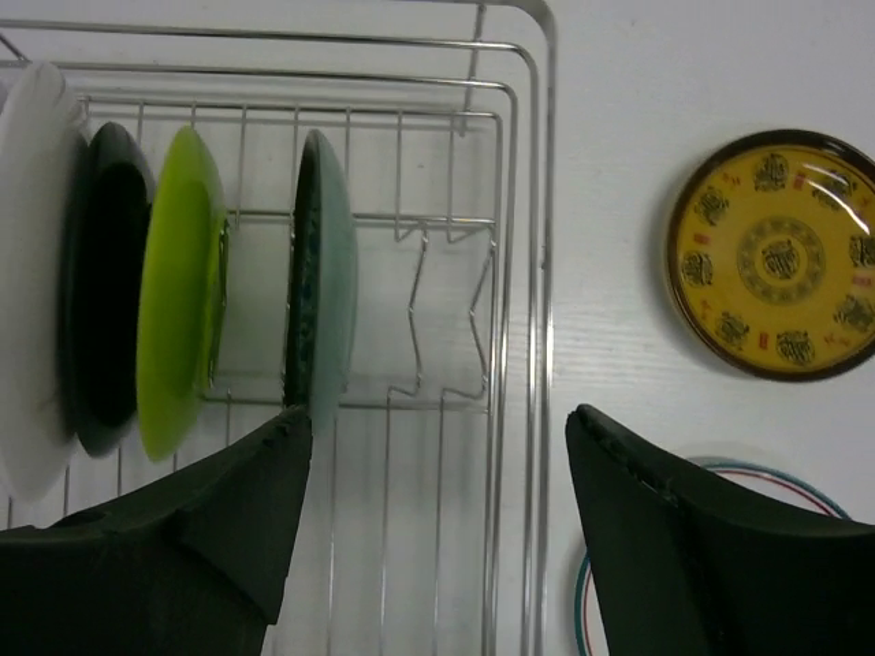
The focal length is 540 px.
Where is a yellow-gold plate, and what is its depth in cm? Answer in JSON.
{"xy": [770, 253], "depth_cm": 32.3}
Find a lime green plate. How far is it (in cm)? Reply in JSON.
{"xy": [186, 245], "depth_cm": 19.7}
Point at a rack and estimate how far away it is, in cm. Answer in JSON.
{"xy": [405, 559], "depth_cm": 31.9}
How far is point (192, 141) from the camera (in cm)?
21.5
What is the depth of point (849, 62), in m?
0.34
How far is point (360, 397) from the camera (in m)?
0.32
